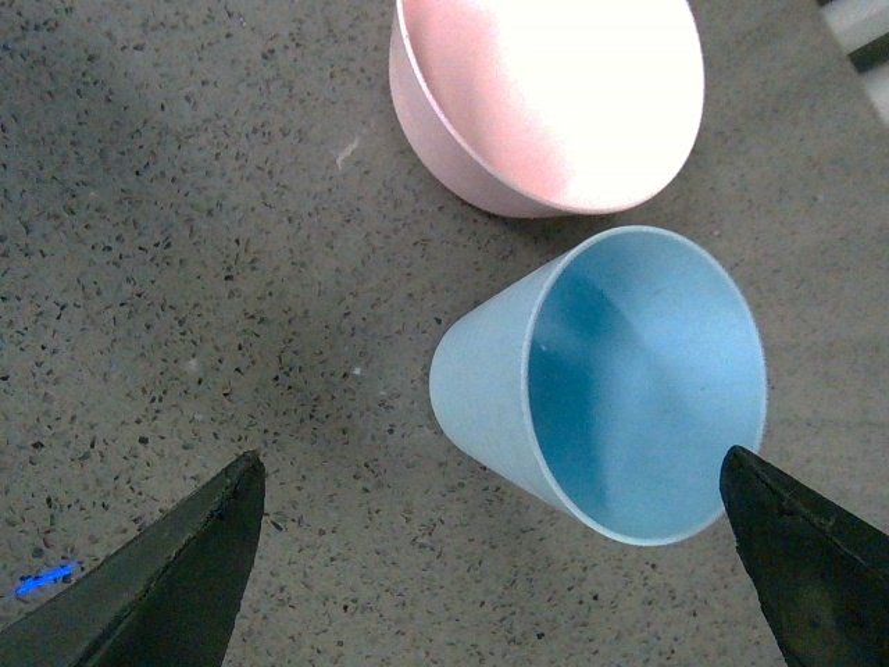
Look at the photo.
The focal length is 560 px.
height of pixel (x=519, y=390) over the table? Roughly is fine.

0.08 m

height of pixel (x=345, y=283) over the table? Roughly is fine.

0.00 m

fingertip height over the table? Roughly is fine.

0.10 m

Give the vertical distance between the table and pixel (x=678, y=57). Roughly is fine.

0.04 m

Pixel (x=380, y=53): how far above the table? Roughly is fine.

0.00 m

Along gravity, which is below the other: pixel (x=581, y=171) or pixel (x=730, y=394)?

pixel (x=581, y=171)

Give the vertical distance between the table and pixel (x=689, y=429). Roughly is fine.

0.07 m

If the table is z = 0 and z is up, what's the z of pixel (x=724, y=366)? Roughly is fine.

0.08 m

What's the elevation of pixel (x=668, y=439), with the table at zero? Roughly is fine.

0.06 m

